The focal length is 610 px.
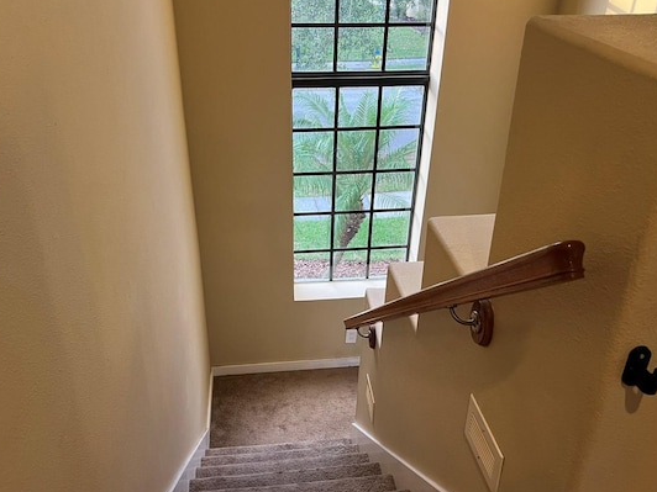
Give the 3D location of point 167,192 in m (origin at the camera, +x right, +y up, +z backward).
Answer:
(-0.76, 0.25, -2.88)

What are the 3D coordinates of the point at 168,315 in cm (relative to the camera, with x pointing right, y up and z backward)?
(-73, -31, -278)

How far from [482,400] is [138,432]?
3.83 ft

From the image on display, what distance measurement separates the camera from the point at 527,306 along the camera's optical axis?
1301 mm

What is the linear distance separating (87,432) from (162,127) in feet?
5.46

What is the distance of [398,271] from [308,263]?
2333mm

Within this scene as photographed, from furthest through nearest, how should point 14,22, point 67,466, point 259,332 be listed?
point 259,332 > point 67,466 > point 14,22

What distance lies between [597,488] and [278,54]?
10.3 ft

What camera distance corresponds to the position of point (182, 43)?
11.8 ft

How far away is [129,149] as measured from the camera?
2051 millimetres

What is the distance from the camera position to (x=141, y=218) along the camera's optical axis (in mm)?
2228

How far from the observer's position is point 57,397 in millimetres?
1303

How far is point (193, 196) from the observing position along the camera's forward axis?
4084 mm

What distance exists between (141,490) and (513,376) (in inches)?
52.7

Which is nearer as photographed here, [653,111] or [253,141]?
[653,111]

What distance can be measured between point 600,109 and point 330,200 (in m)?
3.58

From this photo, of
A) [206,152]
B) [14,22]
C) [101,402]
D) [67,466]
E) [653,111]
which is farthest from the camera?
[206,152]

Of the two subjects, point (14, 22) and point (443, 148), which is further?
point (443, 148)

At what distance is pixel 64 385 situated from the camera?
1.35 m

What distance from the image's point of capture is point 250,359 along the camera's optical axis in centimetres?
497

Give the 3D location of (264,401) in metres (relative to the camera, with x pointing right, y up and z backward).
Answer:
(-0.50, -1.22, -4.79)

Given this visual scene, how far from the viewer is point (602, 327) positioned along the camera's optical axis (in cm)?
106

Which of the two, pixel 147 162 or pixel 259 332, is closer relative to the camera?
pixel 147 162
